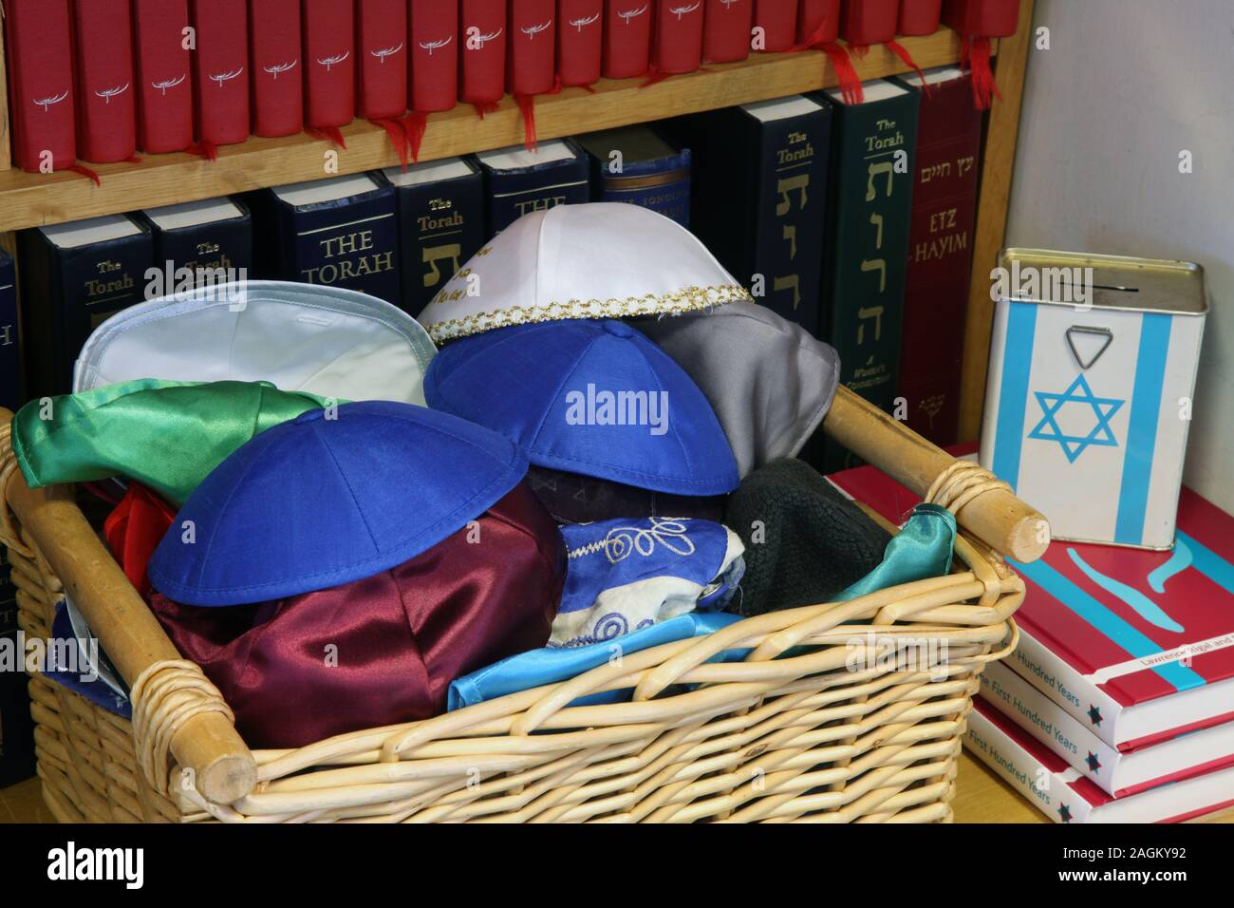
Prompt: Which is the far one, the green book at (x=869, y=242) or the maroon satin kippah at (x=381, y=632)?
Response: The green book

Prompt: Along the viewing direction, how far away is the navy blue book at (x=764, y=197)? Roughly is fine.
Response: 1275 mm

Prompt: What's nearer the camera in this picture, the black knitted kippah at (x=798, y=539) or the red book at (x=941, y=255)?
Response: The black knitted kippah

Prompt: How far away does the green satin kippah at (x=148, y=430) sit from the point where this was shot? Roughly is fine.
Response: 1044 mm

Prompt: Find the distance between the spot at pixel (x=722, y=676) and the camera. Roughly is fine.
Response: 996 mm

Prompt: From where this photo was taken, how far away is the spot at pixel (x=584, y=247)? Roughly is fine.
Response: 1131 mm

Prompt: Please estimate how far the black knitted kippah at (x=798, y=539) lies from the green satin kippah at (x=148, y=430). Roughly is fine.
Response: 290 mm

